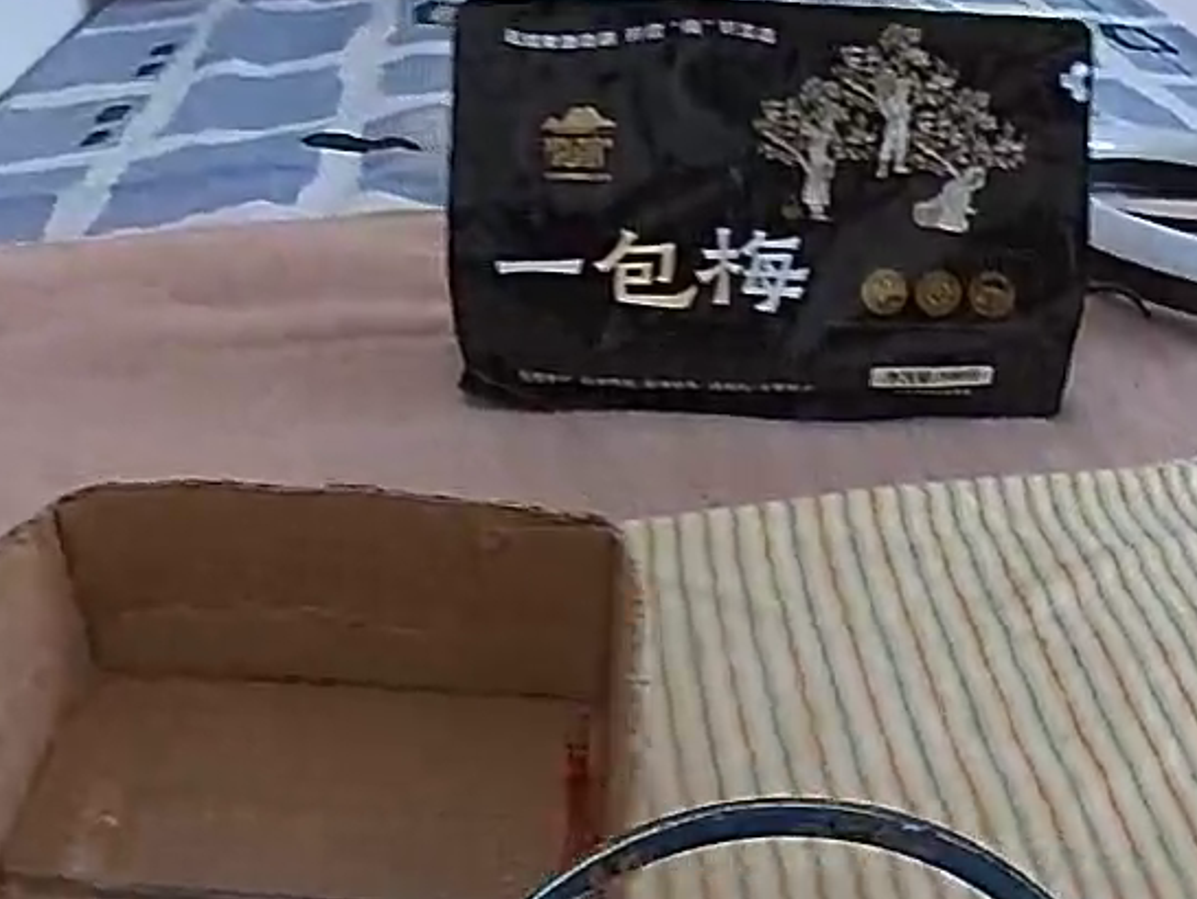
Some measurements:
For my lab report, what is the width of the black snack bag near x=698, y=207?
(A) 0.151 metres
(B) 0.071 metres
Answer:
A
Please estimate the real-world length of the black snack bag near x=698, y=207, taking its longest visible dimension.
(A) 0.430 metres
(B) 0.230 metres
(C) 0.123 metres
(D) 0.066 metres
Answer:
B
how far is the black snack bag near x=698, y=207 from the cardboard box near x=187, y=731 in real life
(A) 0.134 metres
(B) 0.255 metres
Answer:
B
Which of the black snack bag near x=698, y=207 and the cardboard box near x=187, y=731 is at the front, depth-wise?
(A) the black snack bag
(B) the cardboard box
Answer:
B
